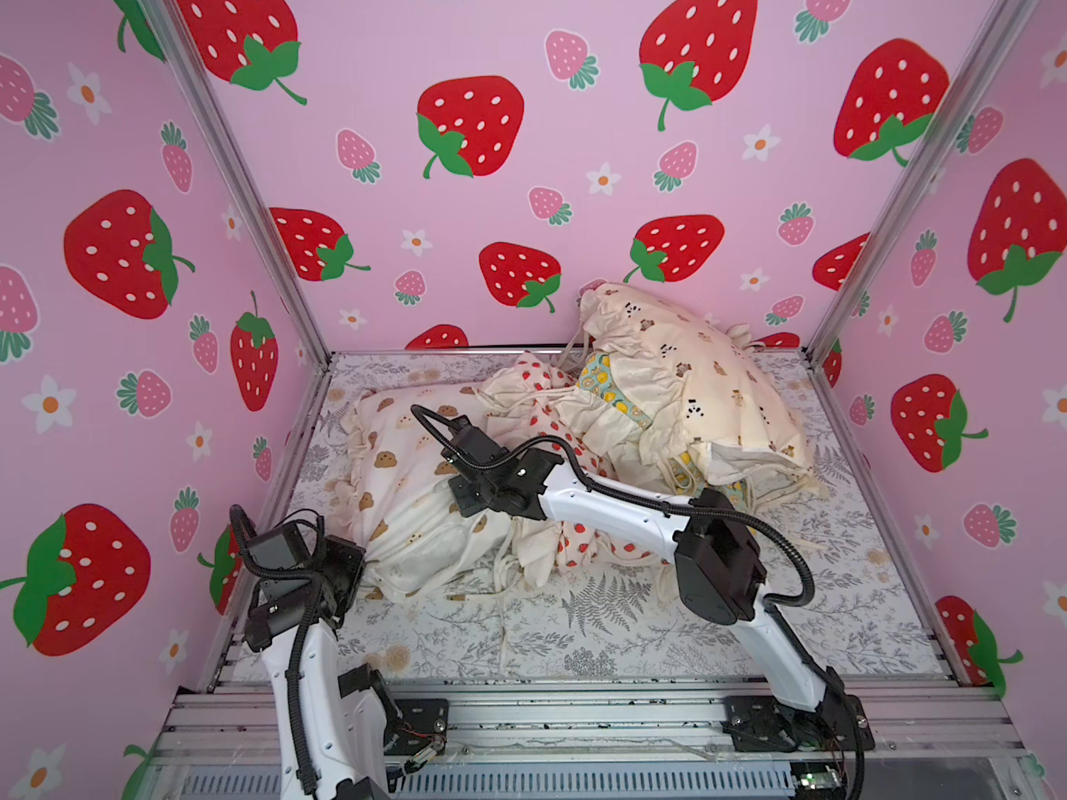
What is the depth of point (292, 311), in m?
1.132
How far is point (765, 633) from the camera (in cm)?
58.5
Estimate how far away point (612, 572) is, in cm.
90.8
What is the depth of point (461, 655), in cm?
82.3
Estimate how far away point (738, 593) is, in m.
0.565
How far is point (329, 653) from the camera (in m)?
0.538
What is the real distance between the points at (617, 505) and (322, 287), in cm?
86.3
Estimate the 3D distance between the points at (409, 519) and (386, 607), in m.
0.161
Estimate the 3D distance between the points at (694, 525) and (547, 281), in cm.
72.9
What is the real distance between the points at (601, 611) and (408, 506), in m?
0.364
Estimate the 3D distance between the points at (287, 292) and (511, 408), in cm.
55.0
